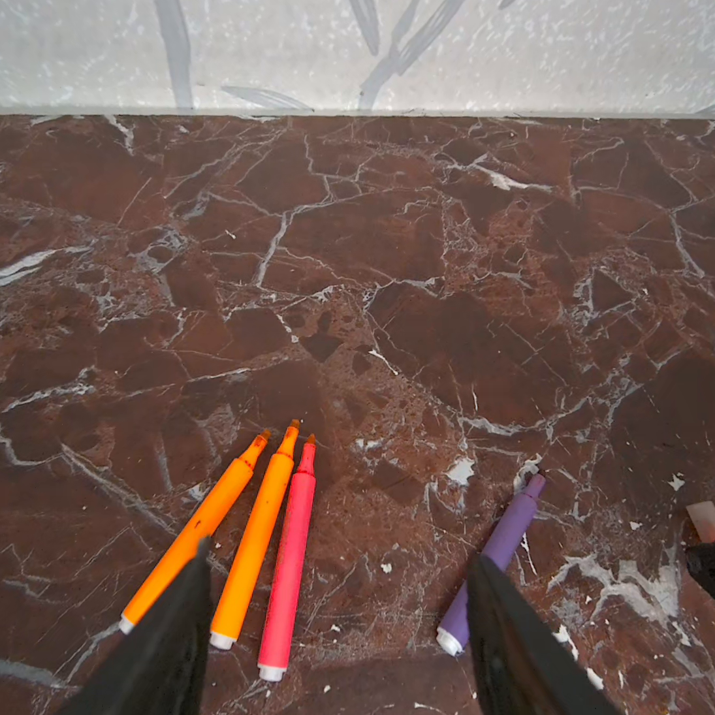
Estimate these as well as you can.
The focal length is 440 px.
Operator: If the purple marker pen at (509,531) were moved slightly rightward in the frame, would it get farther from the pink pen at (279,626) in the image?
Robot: yes
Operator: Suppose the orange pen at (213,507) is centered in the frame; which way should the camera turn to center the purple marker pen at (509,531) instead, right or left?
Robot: right
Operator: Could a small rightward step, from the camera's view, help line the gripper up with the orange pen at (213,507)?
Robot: no
